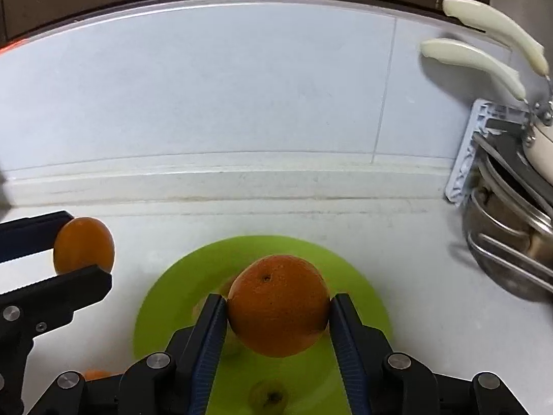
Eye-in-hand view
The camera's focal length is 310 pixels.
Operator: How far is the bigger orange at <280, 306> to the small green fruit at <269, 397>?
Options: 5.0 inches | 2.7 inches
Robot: 5.0 inches
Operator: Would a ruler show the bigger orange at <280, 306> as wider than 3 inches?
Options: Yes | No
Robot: No
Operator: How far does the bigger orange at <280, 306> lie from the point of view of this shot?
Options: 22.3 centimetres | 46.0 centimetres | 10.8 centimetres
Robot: 10.8 centimetres
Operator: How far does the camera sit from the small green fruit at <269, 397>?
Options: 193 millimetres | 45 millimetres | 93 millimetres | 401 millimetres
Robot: 193 millimetres
